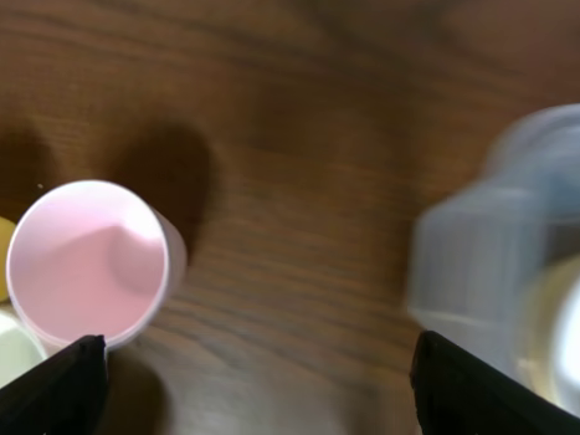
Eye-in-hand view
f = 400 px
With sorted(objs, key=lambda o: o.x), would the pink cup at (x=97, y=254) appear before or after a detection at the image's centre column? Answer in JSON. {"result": "before"}
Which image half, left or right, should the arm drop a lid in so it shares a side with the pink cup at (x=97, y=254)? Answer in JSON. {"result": "left"}
